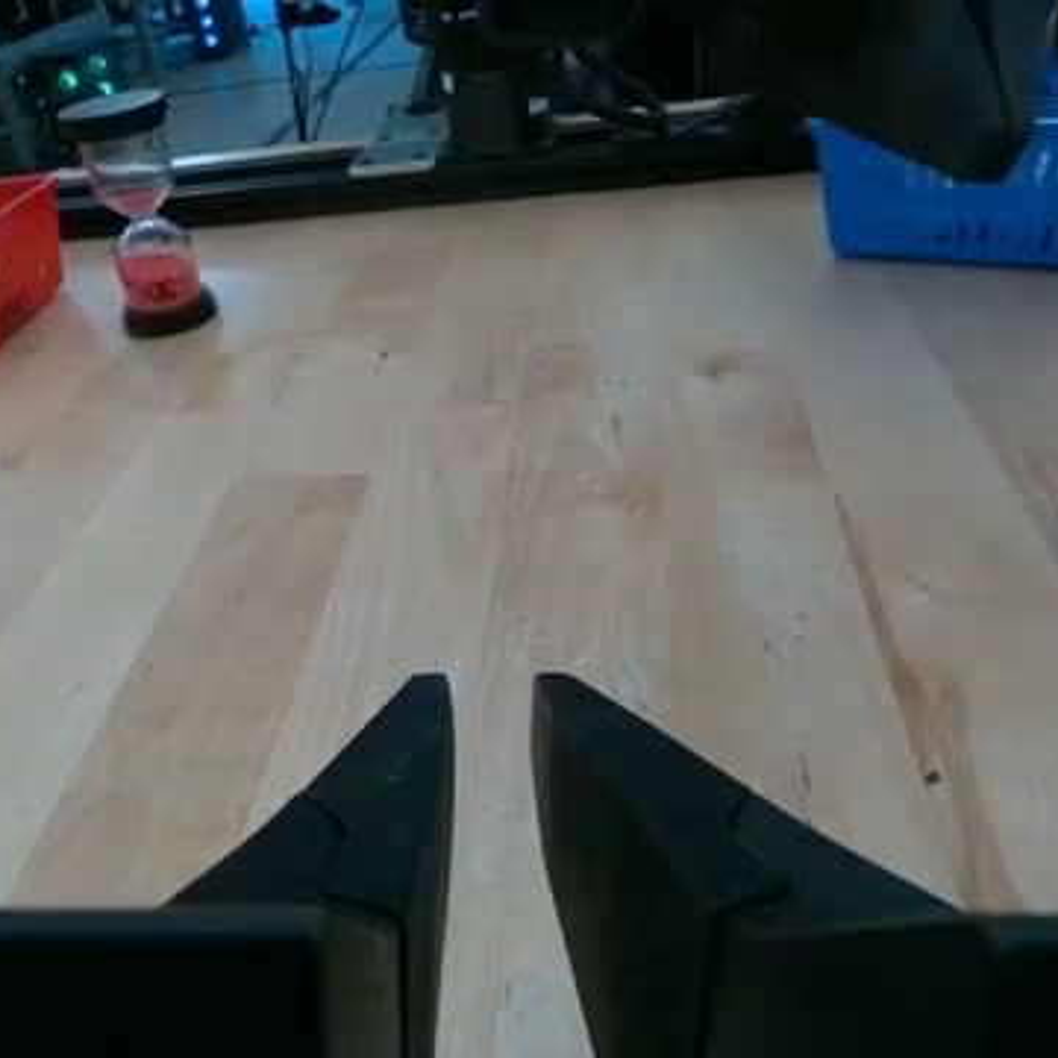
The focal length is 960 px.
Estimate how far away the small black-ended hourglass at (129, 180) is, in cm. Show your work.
Real span ~ 10.3 cm
Edge pixels: (108, 94), (167, 334)
Apparent span = sqrt((167 - 108)**2 + (334 - 94)**2) = 247 px
Depth = focal length * real span / apparent span = 960 * 10.3 / 247 = 40.0 cm
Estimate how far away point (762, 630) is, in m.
0.231
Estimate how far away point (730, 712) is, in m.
0.212
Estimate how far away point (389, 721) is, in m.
0.090
